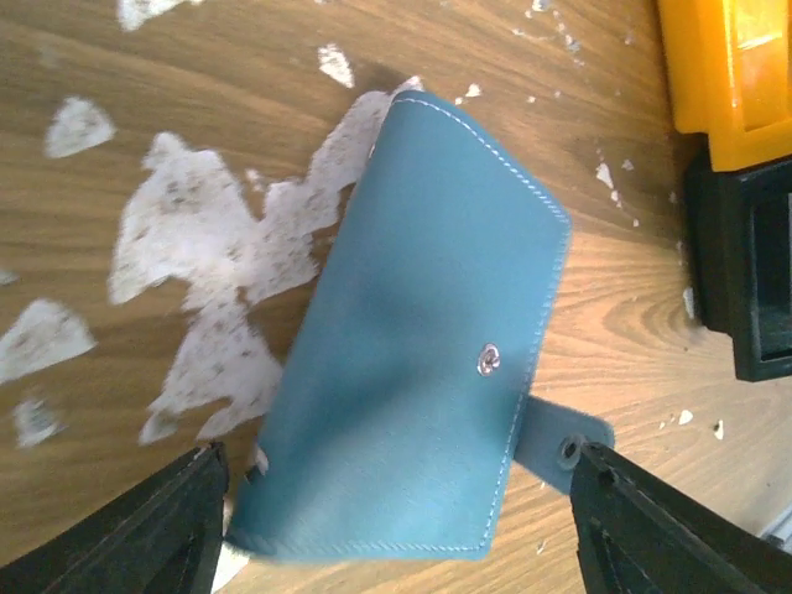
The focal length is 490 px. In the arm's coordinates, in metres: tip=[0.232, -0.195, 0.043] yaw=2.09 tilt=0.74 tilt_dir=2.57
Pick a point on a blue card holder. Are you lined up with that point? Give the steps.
Blue card holder: at (389, 436)
Spot straight below the gripper: (362, 455)
Offset right in the picture: about 0.007 m
Offset up in the picture: about 0.003 m
Picture right, in the arm's axes = (cos(yaw), sin(yaw)) = (cos(2.09), sin(2.09)) = (-0.496, 0.868)
Picture up, in the arm's axes = (-sin(yaw), cos(yaw)) = (-0.868, -0.496)
Move = offset right * picture right + offset up * picture up = 0.007 * (-0.496, 0.868) + 0.003 * (-0.868, -0.496) = (-0.006, 0.005) m
Target = tip + move = (0.232, -0.195) + (-0.006, 0.005) = (0.226, -0.190) m
Distance to move = sqrt((-0.006)^2 + 0.005^2) = 0.008 m
Lined up (within 0.02 m)? 0.008 < 0.02, so yes
